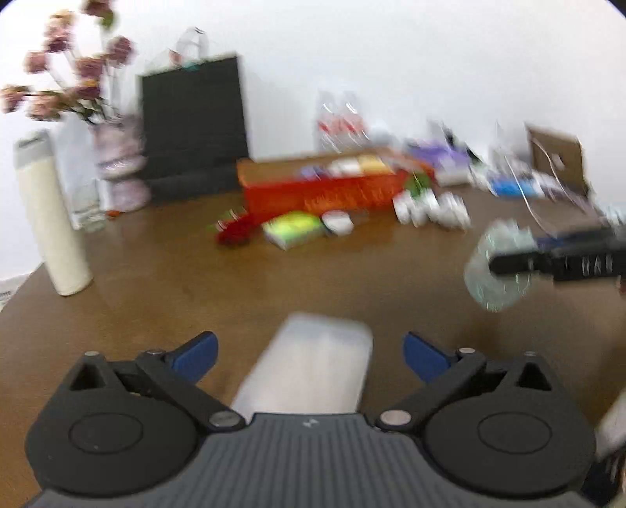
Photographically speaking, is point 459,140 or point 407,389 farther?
point 459,140

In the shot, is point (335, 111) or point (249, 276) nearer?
point (249, 276)

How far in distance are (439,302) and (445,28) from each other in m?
0.902

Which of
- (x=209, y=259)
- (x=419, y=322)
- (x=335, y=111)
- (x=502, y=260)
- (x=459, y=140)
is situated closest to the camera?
(x=502, y=260)

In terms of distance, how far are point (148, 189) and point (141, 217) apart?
11.9cm

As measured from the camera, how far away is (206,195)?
2.104 feet

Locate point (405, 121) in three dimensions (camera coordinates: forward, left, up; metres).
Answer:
(0.764, -0.281, 0.419)

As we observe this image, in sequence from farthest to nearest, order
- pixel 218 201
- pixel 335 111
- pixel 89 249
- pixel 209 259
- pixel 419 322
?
pixel 335 111 → pixel 218 201 → pixel 89 249 → pixel 209 259 → pixel 419 322

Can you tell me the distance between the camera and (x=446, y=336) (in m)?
0.218

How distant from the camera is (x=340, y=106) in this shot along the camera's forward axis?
26.87 inches

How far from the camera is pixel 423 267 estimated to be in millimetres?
311

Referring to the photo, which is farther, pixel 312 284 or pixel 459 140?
pixel 459 140

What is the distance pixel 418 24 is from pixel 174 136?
763mm

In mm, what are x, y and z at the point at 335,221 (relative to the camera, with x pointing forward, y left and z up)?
(415, -35, 58)

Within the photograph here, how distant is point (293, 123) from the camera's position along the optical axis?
0.716m

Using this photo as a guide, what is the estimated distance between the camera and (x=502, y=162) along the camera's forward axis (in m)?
0.674

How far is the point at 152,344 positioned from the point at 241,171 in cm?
34.0

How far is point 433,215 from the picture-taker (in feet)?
1.355

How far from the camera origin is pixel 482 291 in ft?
0.663

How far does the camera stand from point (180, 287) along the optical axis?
0.307 metres

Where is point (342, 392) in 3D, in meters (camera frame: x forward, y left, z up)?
(0.181, -0.021, -0.088)

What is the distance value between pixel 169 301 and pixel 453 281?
0.992 ft

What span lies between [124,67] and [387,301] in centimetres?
83.7
